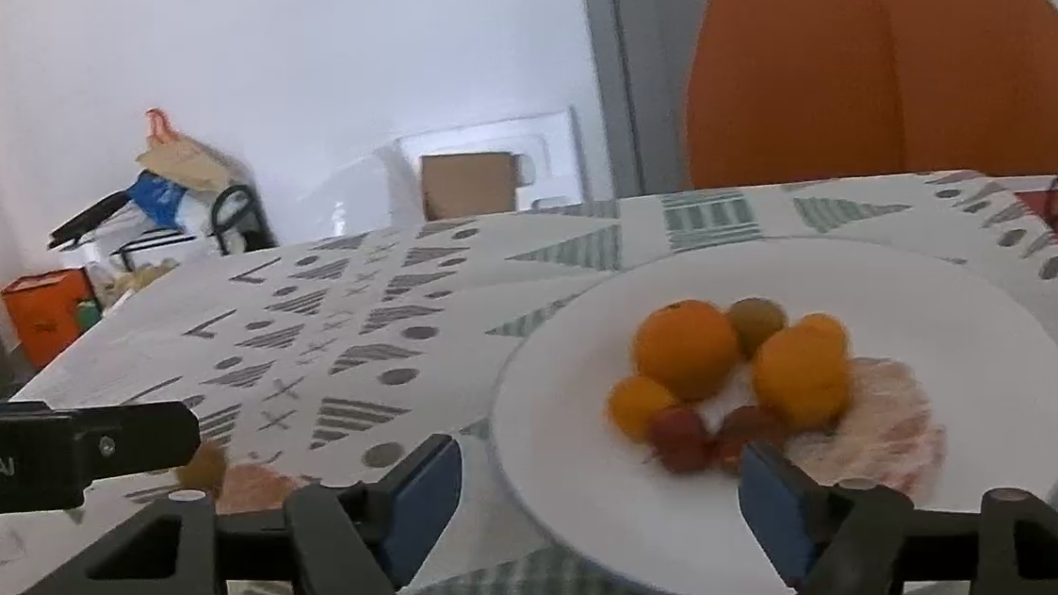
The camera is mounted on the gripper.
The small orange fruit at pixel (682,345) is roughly 4.0 cm across.
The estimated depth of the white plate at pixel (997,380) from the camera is 22.3 cm.
